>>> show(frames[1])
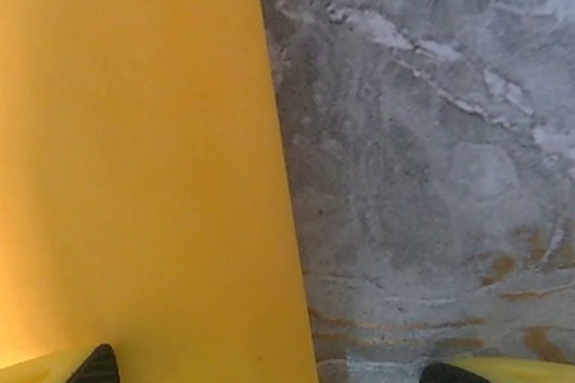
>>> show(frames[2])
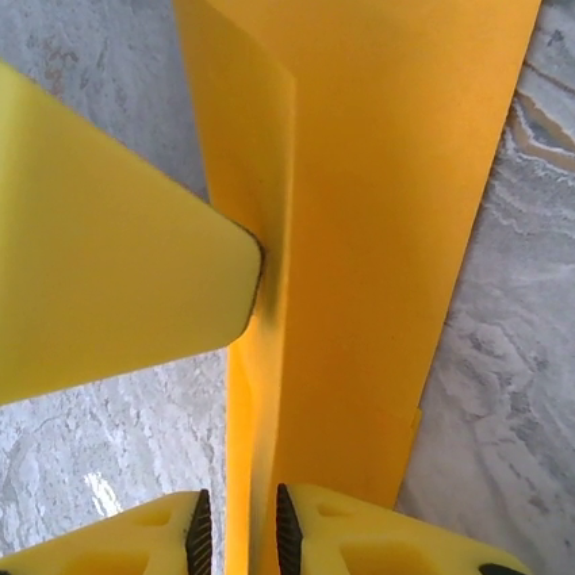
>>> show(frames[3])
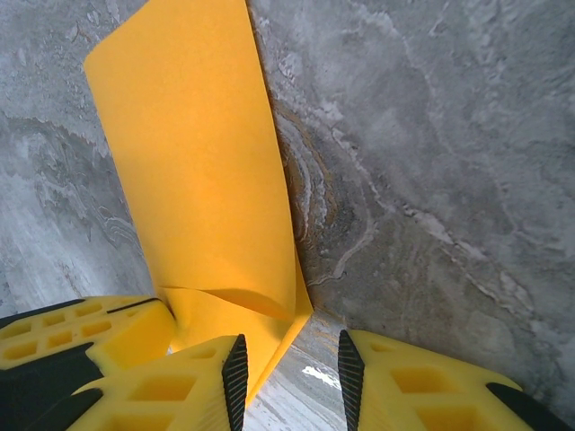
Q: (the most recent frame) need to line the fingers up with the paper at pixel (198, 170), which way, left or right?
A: left
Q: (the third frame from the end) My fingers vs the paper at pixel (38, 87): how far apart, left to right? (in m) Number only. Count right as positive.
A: -0.035
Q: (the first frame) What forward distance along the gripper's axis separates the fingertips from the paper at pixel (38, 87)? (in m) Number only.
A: 0.009
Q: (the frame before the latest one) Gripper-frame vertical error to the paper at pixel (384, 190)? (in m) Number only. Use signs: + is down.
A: -0.049
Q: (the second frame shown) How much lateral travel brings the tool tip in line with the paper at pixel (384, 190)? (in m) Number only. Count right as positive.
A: +0.028
